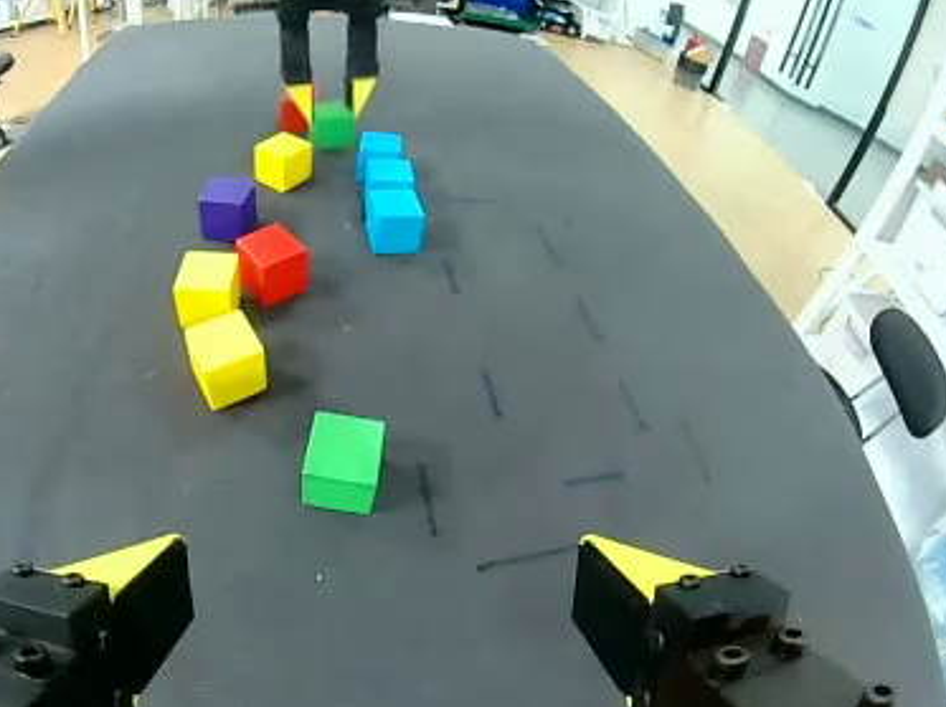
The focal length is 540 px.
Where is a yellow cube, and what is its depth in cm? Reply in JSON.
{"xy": [224, 348], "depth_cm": 23.4}
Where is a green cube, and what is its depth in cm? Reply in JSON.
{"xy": [343, 444], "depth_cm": 21.1}
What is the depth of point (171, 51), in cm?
56.1
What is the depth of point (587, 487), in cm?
24.7
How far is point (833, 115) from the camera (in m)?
2.548
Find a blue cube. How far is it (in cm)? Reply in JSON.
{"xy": [394, 209], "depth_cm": 32.3}
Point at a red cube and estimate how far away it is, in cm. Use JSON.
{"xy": [275, 262], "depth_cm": 27.7}
